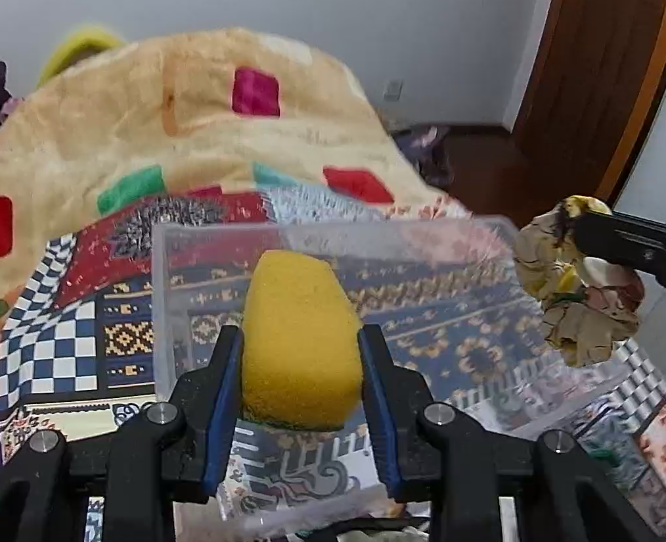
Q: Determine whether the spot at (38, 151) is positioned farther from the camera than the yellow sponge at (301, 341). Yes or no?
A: Yes
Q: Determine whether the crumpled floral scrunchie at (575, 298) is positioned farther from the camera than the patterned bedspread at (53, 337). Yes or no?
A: No
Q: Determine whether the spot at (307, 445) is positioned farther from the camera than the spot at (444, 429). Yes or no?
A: Yes
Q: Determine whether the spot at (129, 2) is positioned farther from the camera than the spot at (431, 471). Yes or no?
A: Yes
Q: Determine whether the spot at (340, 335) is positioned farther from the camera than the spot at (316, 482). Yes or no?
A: No
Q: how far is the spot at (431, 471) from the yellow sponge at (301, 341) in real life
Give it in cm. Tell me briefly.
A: The distance from the yellow sponge at (301, 341) to the spot at (431, 471) is 5.3 cm.
